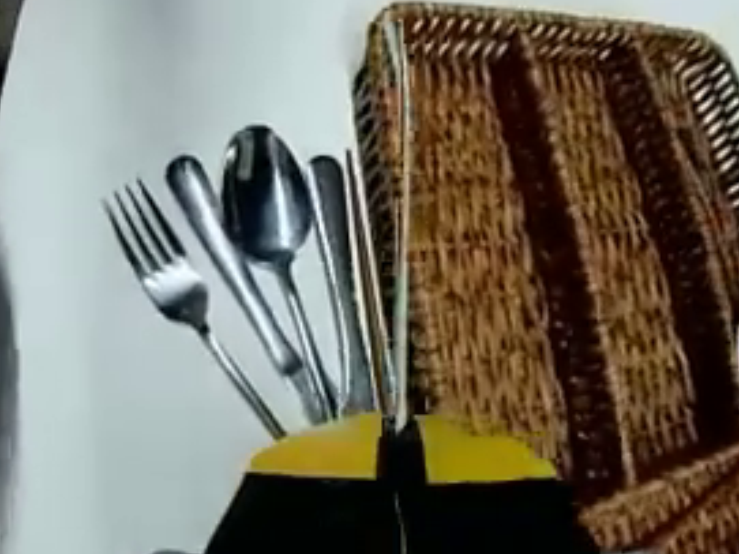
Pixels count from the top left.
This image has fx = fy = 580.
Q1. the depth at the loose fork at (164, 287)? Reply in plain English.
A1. The scene depth at the loose fork at (164, 287) is 25.9 centimetres.

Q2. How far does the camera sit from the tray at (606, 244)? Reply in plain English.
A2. The z-distance from the camera to the tray at (606, 244) is 31.0 centimetres.

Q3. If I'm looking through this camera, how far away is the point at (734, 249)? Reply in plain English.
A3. The estimated depth of the point at (734, 249) from the camera is 32.9 centimetres.

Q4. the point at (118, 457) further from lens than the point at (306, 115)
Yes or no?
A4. no

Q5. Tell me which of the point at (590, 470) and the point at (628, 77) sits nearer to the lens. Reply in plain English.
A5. Of the two, the point at (590, 470) and the point at (628, 77), the one nearest the camera is the point at (590, 470).

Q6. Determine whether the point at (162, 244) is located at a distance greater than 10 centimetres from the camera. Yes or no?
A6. yes

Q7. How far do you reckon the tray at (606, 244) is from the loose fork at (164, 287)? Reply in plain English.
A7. The loose fork at (164, 287) lies at a distance from the tray at (606, 244) of about 23.7 centimetres.

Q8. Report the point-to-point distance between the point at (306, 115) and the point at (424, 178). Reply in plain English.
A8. The distance from the point at (306, 115) to the point at (424, 178) is 7.1 centimetres.

